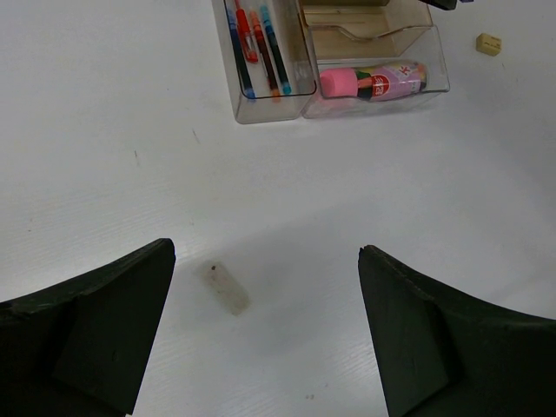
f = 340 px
| point [308, 353] observed depth | 35 cm |
| point [253, 146] distance to camera | 38 cm |
| distance camera to point [327, 14] | 43 cm |
| true distance point [308, 353] to point [508, 155] | 38 cm |
| point [508, 155] vs point [345, 95] depth delta | 9 cm |
| point [465, 290] z distance from camera | 41 cm |
| camera-to-point [122, 195] distance | 34 cm |
